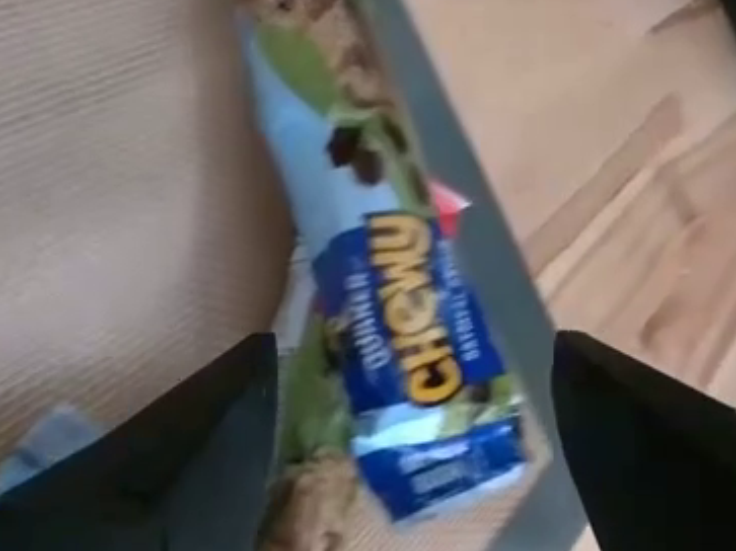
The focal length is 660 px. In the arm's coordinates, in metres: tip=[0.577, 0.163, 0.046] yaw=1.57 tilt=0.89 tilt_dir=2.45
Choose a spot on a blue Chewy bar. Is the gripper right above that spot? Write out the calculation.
Blue Chewy bar: at (394, 315)
Spot straight below the gripper: (412, 357)
Gap right in the image ≈ -0.002 m
Gap up in the image ≈ 0.008 m
Image right, in the arm's axes = (cos(yaw), sin(yaw)) = (cos(1.57), sin(1.57)) = (0.001, 1.000)
Image up, in the arm's axes = (-sin(yaw), cos(yaw)) = (-1.000, 0.001)
Move = gap right · image right + gap up · image up = -0.002 · (0.001, 1.000) + 0.008 · (-1.000, 0.001) = (-0.008, -0.002) m
Goal = tip + move = (0.577, 0.163) + (-0.008, -0.002) = (0.569, 0.161) m
Distance to move = √((-0.008)² + (-0.002)²) = 0.008 m
Lined up (within 0.02 m)? 0.008 < 0.02, so yes
